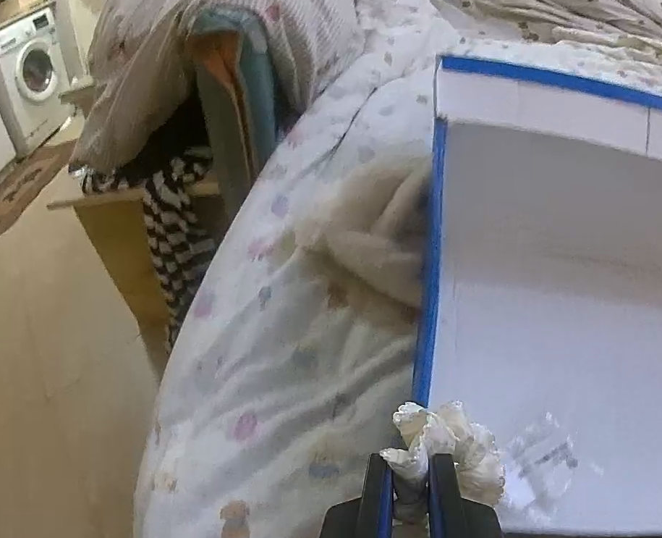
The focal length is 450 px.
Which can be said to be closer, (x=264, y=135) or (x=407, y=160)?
(x=407, y=160)

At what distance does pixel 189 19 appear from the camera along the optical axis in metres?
0.46

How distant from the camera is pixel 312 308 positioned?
361 mm

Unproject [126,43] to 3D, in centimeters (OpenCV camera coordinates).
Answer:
(-33.3, -36.5, 59.2)

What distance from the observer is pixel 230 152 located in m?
0.57

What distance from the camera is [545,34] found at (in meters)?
1.05

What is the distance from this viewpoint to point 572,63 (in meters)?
0.82

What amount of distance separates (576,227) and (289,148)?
0.33m

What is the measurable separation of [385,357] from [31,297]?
1.35 metres

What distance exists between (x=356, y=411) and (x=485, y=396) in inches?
3.51

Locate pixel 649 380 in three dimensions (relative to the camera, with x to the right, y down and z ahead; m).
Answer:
(0.235, 0.076, 0.262)

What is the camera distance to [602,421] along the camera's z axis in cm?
25.3

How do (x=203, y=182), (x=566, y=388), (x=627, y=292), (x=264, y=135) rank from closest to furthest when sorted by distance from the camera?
(x=566, y=388) → (x=627, y=292) → (x=264, y=135) → (x=203, y=182)

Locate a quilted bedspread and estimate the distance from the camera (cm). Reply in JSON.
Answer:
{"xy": [284, 319], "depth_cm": 34.6}

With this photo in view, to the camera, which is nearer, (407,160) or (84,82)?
(407,160)

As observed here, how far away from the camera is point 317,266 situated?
0.38m

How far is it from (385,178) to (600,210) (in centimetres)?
17.0

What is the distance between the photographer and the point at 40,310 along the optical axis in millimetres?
1154
